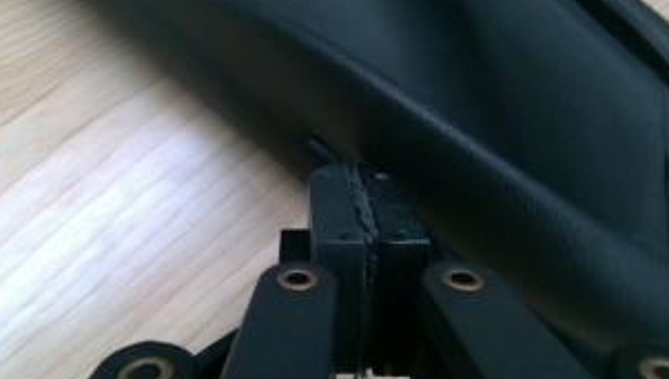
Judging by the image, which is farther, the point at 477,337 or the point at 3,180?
the point at 3,180

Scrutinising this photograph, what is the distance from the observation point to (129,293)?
0.118 metres

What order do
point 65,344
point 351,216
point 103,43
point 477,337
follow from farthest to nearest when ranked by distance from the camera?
point 103,43
point 65,344
point 351,216
point 477,337

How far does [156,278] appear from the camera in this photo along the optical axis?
12.0cm

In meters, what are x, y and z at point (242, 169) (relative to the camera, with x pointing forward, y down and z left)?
(0.133, -0.006, 0.026)

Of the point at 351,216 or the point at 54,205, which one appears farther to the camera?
the point at 54,205

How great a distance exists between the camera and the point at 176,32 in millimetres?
113

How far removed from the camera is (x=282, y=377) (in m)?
0.055

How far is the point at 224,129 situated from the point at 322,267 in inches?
2.63

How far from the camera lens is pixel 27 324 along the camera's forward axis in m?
0.109

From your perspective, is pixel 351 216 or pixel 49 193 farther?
pixel 49 193

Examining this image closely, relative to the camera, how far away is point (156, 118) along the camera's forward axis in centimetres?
13.1

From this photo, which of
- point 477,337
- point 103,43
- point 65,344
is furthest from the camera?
point 103,43

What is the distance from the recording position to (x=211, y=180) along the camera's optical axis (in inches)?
5.16

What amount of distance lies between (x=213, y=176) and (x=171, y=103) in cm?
2.4

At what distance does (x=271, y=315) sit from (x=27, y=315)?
0.261 feet

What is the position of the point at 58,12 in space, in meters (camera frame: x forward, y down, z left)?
(0.131, -0.050, 0.078)

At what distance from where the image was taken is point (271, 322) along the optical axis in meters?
0.065

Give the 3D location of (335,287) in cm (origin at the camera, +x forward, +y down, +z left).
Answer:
(7.4, 1.5, 0.0)

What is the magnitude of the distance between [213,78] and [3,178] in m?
0.059

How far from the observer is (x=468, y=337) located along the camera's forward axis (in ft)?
0.206

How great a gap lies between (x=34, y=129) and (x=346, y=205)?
3.46 inches
